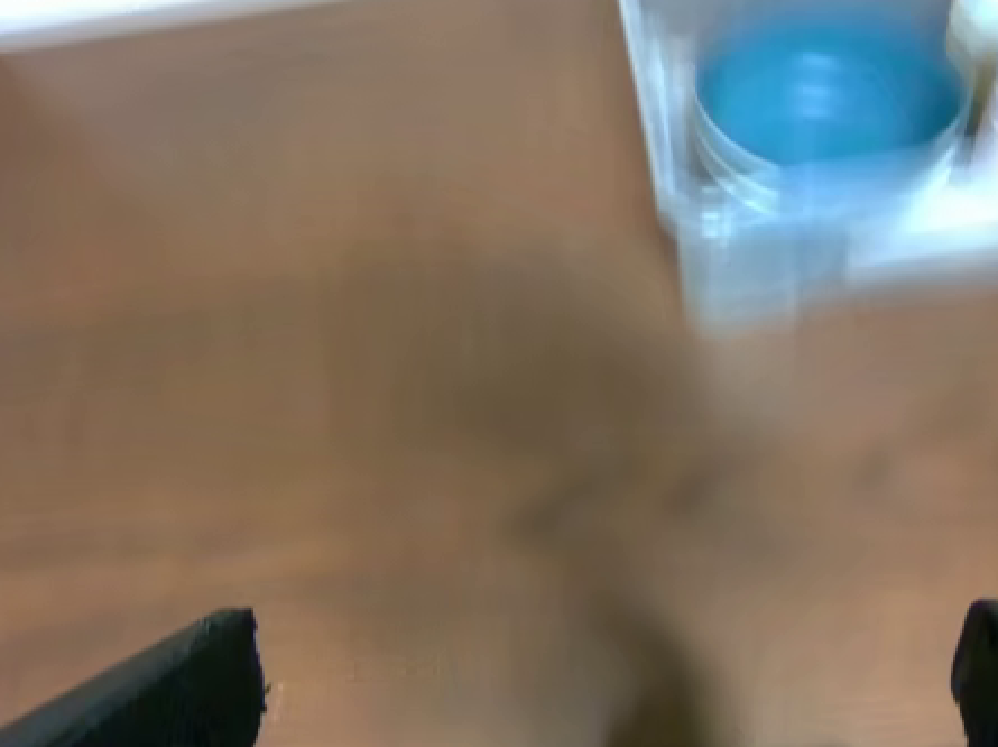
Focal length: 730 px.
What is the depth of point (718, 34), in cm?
57.2
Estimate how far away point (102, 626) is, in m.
0.45
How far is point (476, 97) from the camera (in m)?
0.62
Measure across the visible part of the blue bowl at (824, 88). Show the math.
Physical span ~ 16.1 cm
Opposite edges: (698, 102), (956, 70)
Span in the image = sqrt((956 - 698)**2 + (102 - 70)**2) = 260 px
